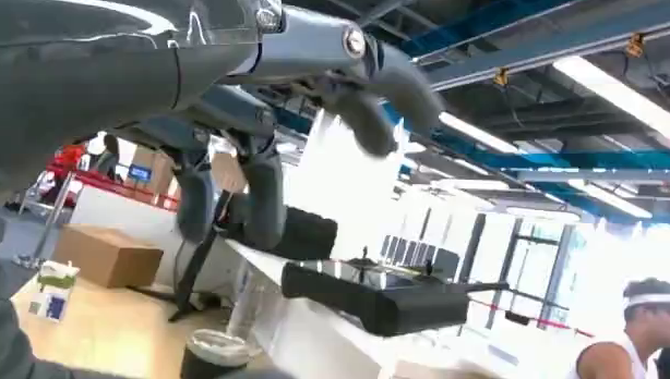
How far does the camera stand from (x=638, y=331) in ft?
5.379

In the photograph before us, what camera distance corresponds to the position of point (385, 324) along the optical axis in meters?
0.428

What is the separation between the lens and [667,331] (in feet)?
5.244

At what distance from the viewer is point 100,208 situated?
1.504 m

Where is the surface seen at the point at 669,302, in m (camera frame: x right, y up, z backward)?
(1.134, -0.384, -1.593)

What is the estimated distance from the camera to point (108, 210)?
1.513m

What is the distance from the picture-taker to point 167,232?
1.550m

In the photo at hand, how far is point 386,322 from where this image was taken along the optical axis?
16.83 inches

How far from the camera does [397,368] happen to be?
37.7 cm

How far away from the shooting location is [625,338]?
1.664m
